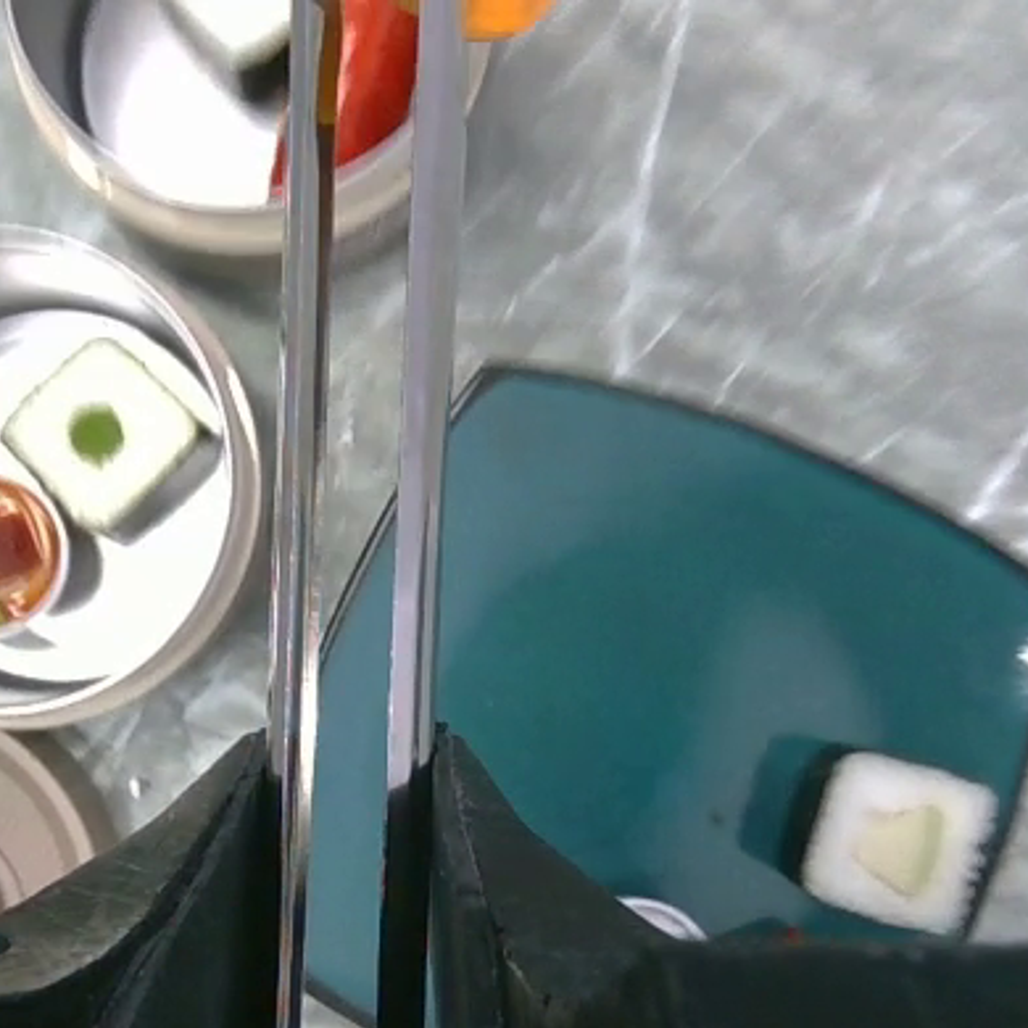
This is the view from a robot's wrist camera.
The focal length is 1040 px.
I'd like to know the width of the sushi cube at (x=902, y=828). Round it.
0.04 m
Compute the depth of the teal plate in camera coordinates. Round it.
0.28 m
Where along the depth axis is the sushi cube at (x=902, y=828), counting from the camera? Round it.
0.26 m
